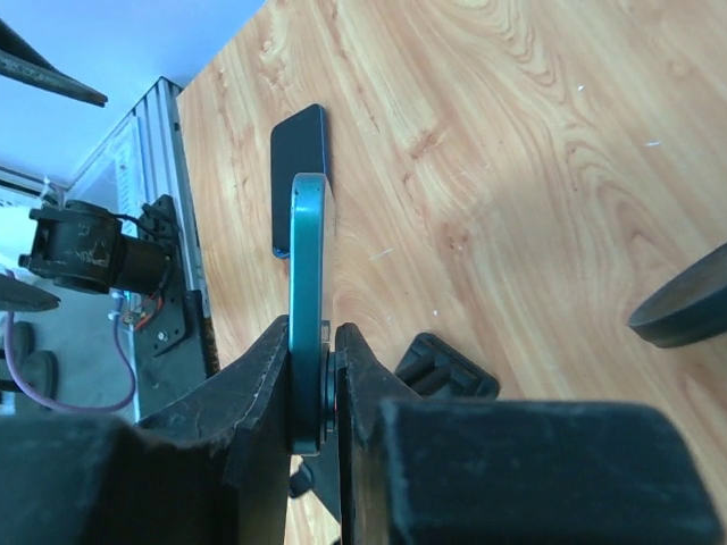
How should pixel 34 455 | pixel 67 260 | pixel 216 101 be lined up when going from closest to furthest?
pixel 34 455 → pixel 67 260 → pixel 216 101

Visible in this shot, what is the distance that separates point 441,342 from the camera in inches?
13.78

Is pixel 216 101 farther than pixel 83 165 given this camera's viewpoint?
No

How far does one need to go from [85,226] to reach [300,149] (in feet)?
0.735

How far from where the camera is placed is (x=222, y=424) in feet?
0.231

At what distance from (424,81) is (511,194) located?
13.8cm

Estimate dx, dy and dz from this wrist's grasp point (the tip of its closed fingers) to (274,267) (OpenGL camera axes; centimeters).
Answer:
(-7.4, 2.2, -32.7)

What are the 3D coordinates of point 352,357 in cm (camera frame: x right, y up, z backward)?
(-0.3, -1.9, -10.8)

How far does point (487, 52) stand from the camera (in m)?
0.388

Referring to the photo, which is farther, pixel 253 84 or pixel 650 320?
pixel 253 84

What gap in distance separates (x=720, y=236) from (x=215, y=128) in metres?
0.514

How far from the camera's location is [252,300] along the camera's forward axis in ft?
1.583

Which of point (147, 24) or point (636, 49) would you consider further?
point (147, 24)

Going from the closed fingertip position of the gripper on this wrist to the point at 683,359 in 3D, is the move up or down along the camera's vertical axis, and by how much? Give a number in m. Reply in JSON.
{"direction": "down", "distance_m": 0.030}

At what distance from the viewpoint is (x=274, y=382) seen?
0.093 m

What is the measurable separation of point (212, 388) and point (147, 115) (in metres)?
0.718

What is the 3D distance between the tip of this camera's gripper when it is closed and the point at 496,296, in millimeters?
220

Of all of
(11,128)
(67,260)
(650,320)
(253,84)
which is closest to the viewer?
(650,320)

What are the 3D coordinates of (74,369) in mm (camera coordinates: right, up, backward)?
(-408, -137, -661)

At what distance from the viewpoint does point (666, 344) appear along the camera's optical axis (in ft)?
0.711

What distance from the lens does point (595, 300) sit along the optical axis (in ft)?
1.002

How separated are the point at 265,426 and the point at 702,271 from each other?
0.239 meters

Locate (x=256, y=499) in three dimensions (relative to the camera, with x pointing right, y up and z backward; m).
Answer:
(-0.017, -0.036, -0.076)

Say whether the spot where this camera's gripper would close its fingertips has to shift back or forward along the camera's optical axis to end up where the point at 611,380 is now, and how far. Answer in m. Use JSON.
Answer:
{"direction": "forward", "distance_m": 0.143}

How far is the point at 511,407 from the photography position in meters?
0.034

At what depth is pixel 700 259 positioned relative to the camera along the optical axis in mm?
275

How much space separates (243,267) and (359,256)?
148 mm
